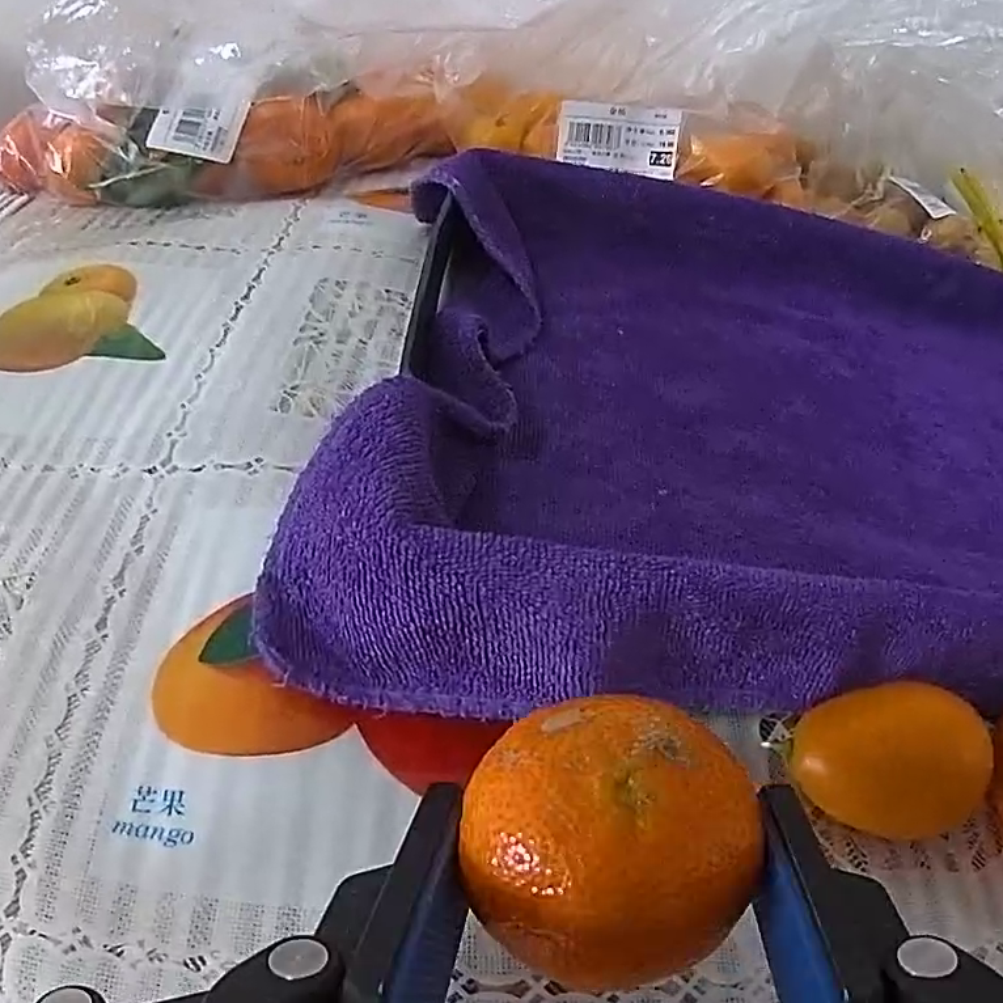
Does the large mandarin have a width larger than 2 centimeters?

Yep

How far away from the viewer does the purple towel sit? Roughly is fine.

23 centimeters

